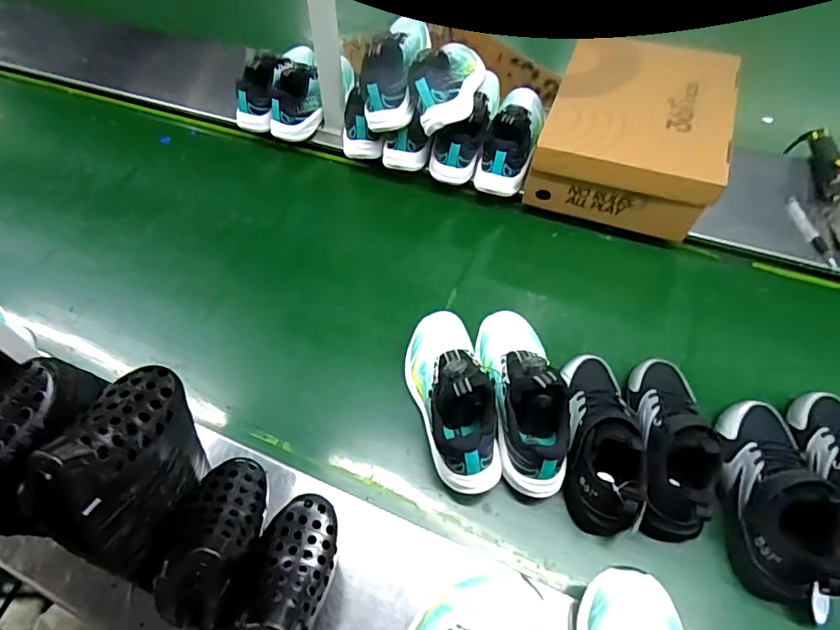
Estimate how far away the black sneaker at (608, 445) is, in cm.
59.3
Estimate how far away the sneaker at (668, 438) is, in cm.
58.4
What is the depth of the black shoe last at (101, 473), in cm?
42.3
